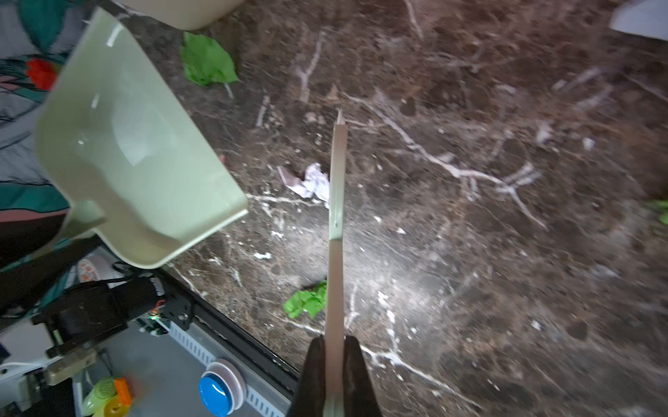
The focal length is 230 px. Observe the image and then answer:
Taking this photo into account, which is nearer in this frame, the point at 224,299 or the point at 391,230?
the point at 391,230

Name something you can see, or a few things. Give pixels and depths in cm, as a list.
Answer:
- crumpled white paper scrap [307,181]: 29.5 cm
- slim green brush [338,173]: 11.6 cm

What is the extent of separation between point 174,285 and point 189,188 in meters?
0.354

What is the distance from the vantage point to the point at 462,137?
0.222m

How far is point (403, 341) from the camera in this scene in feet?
0.922

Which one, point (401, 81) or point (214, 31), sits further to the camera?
point (214, 31)

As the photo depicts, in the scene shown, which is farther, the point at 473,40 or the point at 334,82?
the point at 334,82

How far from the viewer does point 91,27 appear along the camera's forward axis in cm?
13.5

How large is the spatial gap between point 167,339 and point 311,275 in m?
0.392

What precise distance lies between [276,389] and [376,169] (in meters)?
0.361

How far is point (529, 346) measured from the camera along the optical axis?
23.0 centimetres

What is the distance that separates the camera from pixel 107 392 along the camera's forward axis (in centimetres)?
58.8

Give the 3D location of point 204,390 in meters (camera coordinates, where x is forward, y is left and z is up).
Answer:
(0.401, 0.218, -0.279)

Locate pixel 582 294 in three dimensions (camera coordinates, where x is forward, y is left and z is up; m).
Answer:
(0.206, -0.221, -0.063)

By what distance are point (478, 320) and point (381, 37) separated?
28.8 centimetres

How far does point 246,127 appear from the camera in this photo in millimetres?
318

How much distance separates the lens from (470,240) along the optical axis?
23.4cm

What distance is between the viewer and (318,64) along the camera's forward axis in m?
0.264
